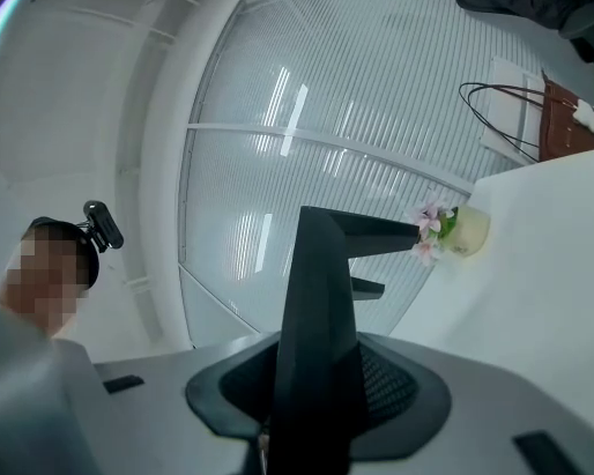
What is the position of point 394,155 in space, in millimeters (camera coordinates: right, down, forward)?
(299, -263, 471)

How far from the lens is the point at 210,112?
91.0 cm

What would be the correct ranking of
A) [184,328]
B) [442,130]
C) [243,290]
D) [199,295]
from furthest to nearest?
[184,328], [199,295], [243,290], [442,130]

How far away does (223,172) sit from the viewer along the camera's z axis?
904 mm

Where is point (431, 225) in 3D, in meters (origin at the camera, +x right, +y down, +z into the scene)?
(0.250, -0.025, 0.270)

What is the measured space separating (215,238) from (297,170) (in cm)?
66.4

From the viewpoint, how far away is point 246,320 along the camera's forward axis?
1016mm

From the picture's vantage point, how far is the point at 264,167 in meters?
0.758

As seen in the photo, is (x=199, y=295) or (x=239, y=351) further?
(x=199, y=295)

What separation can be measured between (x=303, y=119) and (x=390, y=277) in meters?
0.687

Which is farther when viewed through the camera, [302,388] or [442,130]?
[442,130]

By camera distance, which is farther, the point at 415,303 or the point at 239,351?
the point at 415,303

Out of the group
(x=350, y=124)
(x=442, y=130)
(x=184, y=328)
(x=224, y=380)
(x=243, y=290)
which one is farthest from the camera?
(x=184, y=328)

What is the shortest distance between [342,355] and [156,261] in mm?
2275

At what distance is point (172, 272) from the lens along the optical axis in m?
1.476

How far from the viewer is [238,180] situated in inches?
33.59

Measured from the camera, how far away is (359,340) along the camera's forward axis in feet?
0.277

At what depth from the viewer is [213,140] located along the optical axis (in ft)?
3.029

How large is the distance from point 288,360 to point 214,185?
1.070m

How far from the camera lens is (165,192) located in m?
1.271

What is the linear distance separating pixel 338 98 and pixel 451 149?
16.83 inches

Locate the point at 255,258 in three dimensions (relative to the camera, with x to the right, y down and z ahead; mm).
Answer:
(-208, 103, 869)

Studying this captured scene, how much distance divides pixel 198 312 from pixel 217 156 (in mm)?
1279
